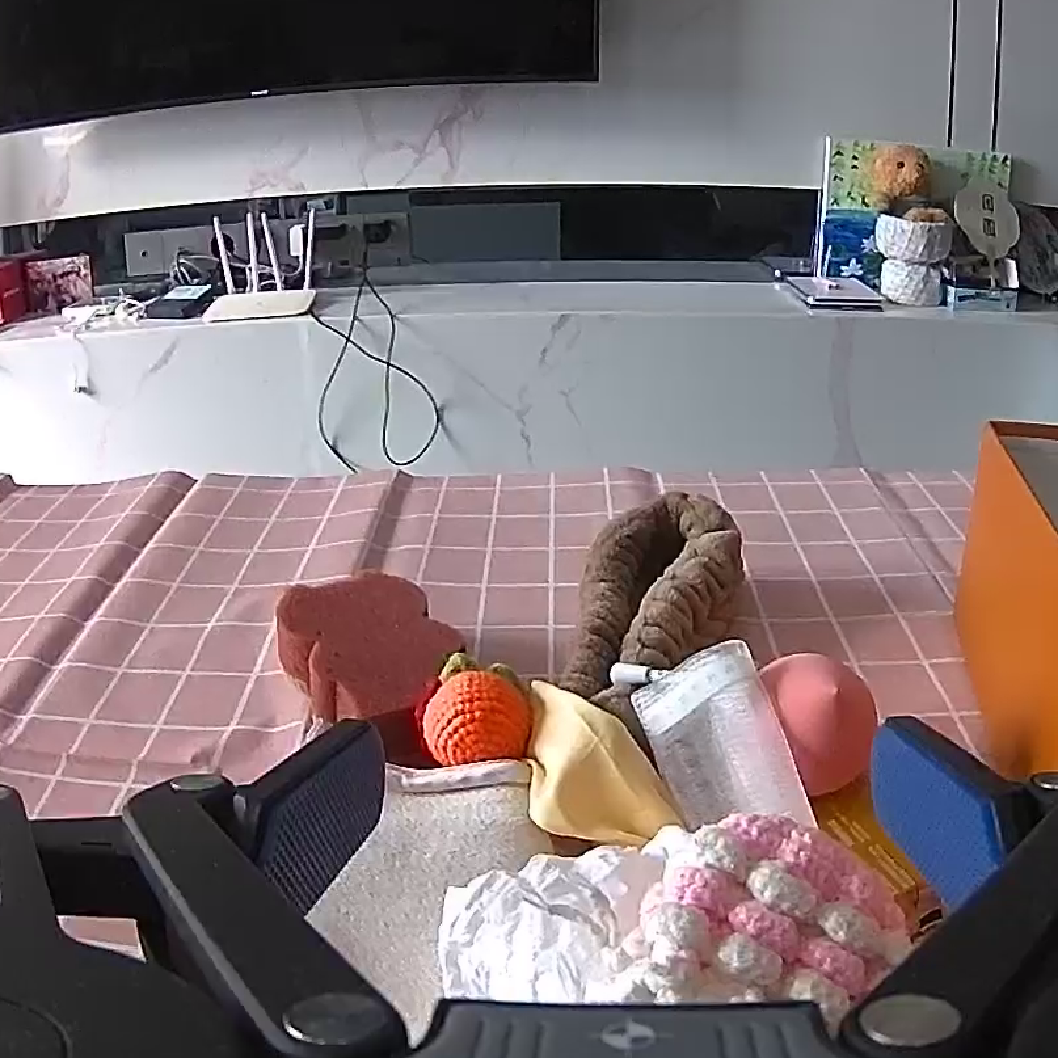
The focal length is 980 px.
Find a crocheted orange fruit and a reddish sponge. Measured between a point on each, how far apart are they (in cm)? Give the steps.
Crocheted orange fruit: pixel (475, 712), depth ~ 35.8 cm
Reddish sponge: pixel (361, 644), depth ~ 43.2 cm
Offset across the image ~ 6.6 cm
Depth offset = 43.2 - 35.8 = 7.4 cm
Straight-line distance = sqrt(offset across the image**2 + depth offset**2) = sqrt(6.6**2 + 7.4**2) = 9.9 cm
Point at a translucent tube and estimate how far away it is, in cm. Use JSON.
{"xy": [715, 729], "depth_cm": 33.6}
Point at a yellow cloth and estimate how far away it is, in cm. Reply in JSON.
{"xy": [584, 768], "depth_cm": 34.2}
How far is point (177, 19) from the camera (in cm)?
148.6
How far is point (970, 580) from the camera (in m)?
0.497
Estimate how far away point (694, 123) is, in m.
1.742
